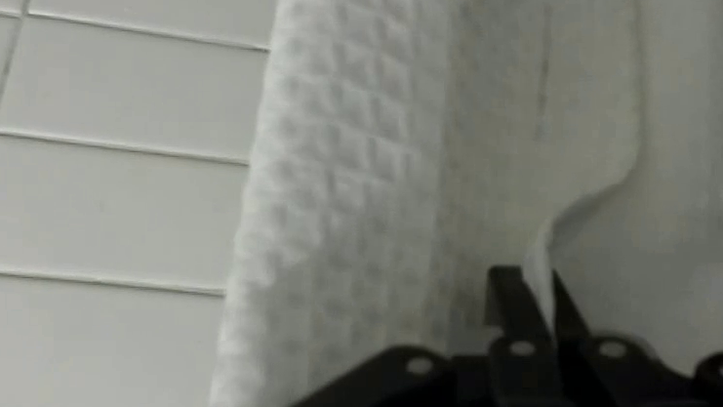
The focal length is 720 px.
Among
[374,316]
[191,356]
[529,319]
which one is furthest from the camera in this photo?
[191,356]

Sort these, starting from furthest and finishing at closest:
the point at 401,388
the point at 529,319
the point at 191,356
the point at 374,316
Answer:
the point at 191,356
the point at 374,316
the point at 529,319
the point at 401,388

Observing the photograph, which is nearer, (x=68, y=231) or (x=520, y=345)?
(x=520, y=345)

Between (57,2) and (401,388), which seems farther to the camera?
(57,2)

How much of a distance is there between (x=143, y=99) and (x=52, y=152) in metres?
0.06

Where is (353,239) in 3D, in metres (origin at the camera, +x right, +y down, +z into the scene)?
(-0.002, 0.009, 0.169)

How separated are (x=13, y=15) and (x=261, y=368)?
381 mm

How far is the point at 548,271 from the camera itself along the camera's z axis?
0.523 ft

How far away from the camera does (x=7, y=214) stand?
41.2 cm

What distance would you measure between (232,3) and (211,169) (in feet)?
0.37

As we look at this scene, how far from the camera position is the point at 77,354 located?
0.39 metres

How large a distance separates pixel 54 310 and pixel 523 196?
0.30 metres

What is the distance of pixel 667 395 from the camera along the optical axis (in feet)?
0.36

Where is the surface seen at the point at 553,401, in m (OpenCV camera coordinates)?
(0.028, 0.029, 0.101)

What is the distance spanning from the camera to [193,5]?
457 mm

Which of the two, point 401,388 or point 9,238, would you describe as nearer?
point 401,388

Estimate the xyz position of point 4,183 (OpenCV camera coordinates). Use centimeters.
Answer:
(-20.1, -1.1, 41.7)

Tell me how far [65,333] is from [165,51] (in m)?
0.18

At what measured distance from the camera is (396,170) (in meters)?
0.18

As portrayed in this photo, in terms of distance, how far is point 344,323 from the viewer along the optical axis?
0.16 metres

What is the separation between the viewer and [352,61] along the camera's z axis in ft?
0.59

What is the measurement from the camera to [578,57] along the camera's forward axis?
0.21m

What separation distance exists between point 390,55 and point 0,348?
12.12 inches
